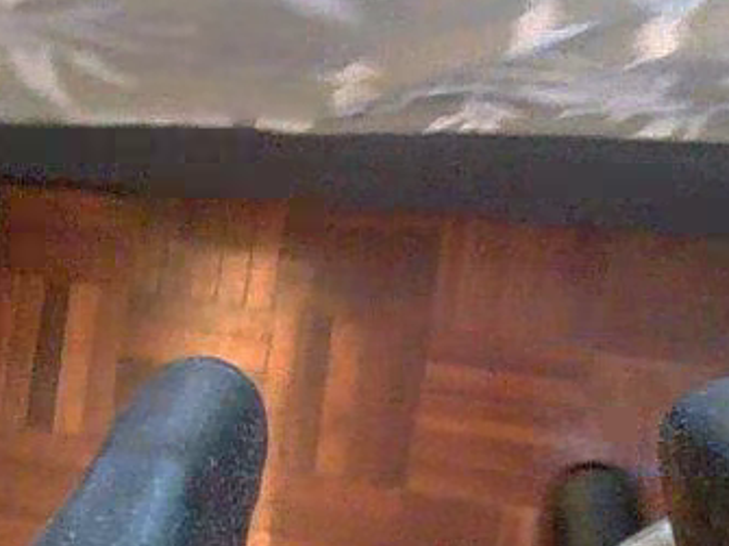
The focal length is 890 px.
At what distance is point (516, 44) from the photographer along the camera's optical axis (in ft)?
1.118

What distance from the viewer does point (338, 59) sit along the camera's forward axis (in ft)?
1.213

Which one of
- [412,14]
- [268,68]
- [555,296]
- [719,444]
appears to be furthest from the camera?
[555,296]

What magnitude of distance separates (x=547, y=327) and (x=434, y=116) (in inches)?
12.86

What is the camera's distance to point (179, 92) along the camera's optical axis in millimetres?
414

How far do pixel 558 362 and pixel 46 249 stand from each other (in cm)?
45.2

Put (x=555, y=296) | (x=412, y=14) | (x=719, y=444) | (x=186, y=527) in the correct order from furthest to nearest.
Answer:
1. (x=555, y=296)
2. (x=412, y=14)
3. (x=719, y=444)
4. (x=186, y=527)

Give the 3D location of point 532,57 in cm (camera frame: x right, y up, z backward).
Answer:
(6.5, 8.2, -34.7)

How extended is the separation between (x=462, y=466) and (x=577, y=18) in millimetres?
447

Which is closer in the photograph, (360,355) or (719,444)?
(719,444)

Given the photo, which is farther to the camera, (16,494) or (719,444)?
(16,494)

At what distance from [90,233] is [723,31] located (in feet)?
1.953

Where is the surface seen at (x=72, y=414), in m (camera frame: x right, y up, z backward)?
(-0.253, -0.124, -0.769)

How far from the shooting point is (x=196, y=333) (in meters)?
0.756

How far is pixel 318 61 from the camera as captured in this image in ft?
1.225

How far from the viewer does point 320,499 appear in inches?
28.31

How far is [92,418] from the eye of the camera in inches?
30.12

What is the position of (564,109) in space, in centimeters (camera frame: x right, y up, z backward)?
(8.7, 7.0, -38.7)

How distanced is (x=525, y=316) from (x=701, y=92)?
1.198 feet

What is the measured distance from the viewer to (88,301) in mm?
779

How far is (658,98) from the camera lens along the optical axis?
36.3cm

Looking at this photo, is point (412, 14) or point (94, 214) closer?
point (412, 14)

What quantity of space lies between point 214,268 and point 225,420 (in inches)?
26.71
